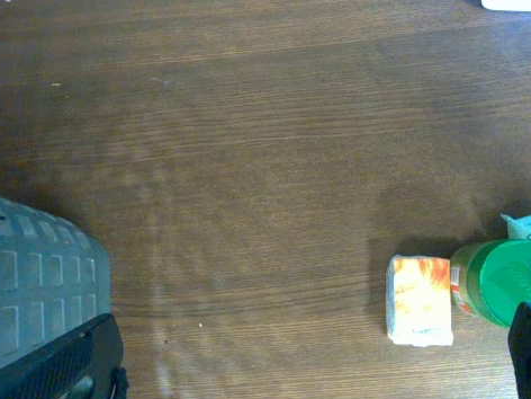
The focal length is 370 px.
[INFO] the grey basket at (27, 266) left or right of hand: left
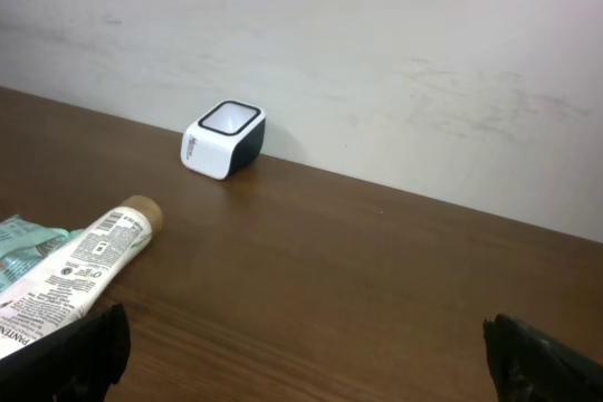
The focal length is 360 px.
[INFO] the white tube at (50, 297) left or right of hand: left
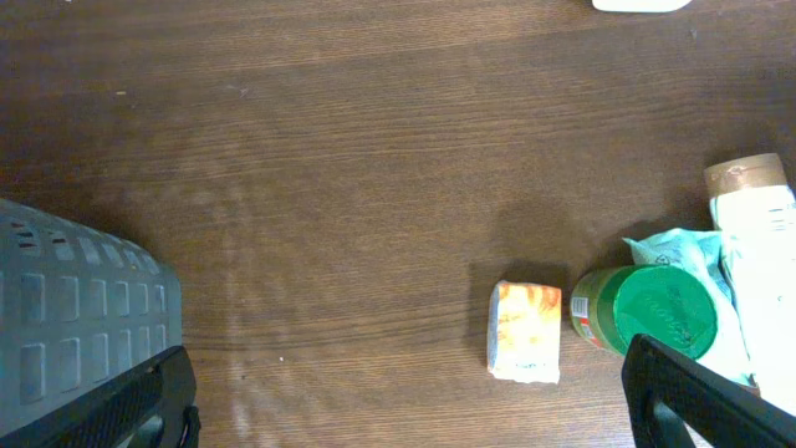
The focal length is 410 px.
[INFO] the lid at (664, 310) left or right of hand: right
